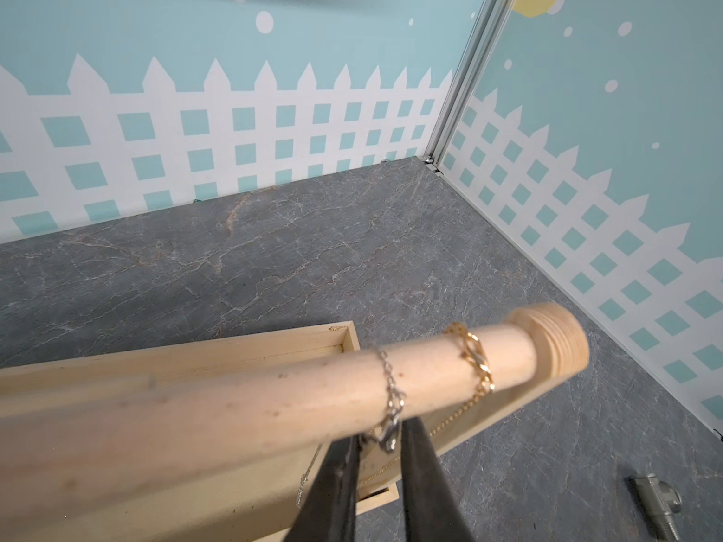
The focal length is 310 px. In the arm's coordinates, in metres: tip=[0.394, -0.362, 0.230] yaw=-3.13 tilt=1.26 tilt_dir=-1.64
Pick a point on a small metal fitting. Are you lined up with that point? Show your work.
Small metal fitting: at (655, 499)
Spot straight below the gripper: (374, 439)
Error right in the picture ~ 0.346 m
Error up in the picture ~ 0.030 m (as if seen from straight overhead; perspective puts the point's pixel below the landing spot)
Picture right, in the arm's axes = (cos(yaw), sin(yaw)) = (cos(-3.13), sin(-3.13)) = (-1.000, -0.012)
Picture up, in the arm's axes = (-sin(yaw), cos(yaw)) = (0.012, -1.000)
Move = error right * picture right + error up * picture up = 0.346 * (-1.000, -0.012) + 0.030 * (0.012, -1.000) = (-0.346, -0.034) m
Target = tip + move = (0.394, -0.362) + (-0.346, -0.034) = (0.048, -0.396) m
Distance to move = sqrt((-0.346)**2 + (-0.034)**2) = 0.348 m
Lined up (within 0.02 m)? 0.348 >= 0.02, so no
